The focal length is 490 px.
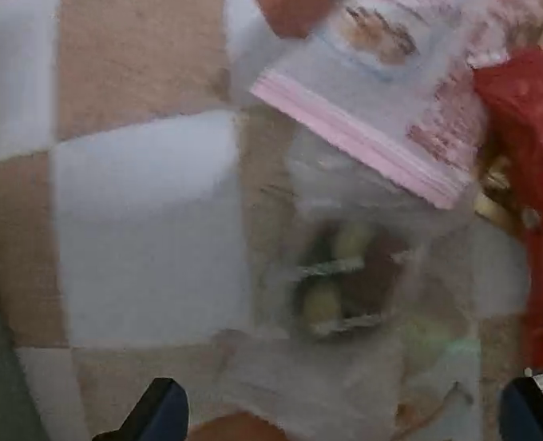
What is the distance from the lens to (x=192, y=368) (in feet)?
0.408

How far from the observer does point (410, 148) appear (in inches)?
4.51

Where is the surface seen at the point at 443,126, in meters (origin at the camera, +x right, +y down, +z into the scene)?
(0.041, -0.023, 0.113)

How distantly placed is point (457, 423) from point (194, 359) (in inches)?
2.78

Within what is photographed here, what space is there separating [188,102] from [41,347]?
83 mm

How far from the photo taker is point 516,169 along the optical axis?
10.6 cm

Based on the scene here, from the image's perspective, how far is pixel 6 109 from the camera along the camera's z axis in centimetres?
13.8

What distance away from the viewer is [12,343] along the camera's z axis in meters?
0.136

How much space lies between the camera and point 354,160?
4.67 inches

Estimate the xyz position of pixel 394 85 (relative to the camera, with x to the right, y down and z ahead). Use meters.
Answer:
(0.029, -0.034, 0.116)

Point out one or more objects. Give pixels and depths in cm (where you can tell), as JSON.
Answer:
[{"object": "checkered worktop", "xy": [139, 208], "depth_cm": 12.8}, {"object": "pink packet", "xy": [402, 49], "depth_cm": 11.6}, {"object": "clear packet", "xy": [346, 272]}]

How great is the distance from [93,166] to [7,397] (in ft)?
0.246

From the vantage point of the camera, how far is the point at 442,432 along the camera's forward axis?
113 mm

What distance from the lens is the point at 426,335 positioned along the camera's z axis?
0.376 ft

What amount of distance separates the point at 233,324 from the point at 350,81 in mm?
67
